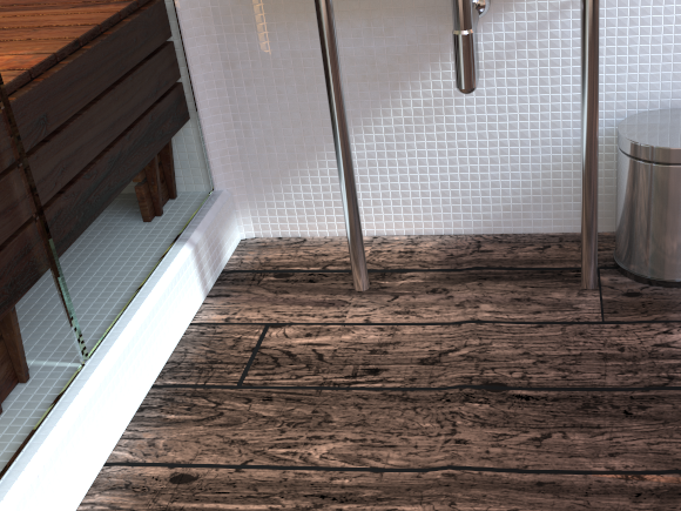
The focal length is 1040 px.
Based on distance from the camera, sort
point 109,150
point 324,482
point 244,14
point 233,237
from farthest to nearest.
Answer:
point 233,237, point 244,14, point 109,150, point 324,482

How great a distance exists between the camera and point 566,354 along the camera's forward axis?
5.62 ft

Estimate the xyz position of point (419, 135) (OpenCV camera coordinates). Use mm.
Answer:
(159, -239, 2074)

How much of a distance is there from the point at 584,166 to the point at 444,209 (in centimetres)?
49

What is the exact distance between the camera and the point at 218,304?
2.00 m

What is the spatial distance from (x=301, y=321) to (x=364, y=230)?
36 centimetres

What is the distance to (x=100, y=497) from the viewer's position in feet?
4.99

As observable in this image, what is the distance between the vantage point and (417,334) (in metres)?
1.83

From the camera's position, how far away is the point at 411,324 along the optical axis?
6.09ft

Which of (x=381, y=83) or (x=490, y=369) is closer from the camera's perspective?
(x=490, y=369)

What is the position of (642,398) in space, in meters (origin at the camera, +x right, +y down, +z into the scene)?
(0.47, 0.22, 1.58)

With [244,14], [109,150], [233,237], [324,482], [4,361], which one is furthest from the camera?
[233,237]

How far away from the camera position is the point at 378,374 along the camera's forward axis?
1.72 metres

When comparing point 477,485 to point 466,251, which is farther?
point 466,251

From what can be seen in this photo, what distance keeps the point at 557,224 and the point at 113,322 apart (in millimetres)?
933

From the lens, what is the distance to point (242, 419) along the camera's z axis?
1.65 metres

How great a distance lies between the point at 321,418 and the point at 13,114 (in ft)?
2.08

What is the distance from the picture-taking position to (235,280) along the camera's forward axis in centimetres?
209

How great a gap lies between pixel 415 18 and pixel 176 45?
1.48ft

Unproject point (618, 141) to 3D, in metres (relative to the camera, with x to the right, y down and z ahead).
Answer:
(0.50, -0.21, 1.85)

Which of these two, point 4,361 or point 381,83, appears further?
point 381,83

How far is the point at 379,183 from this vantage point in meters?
2.15

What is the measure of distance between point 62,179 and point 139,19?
1.37ft
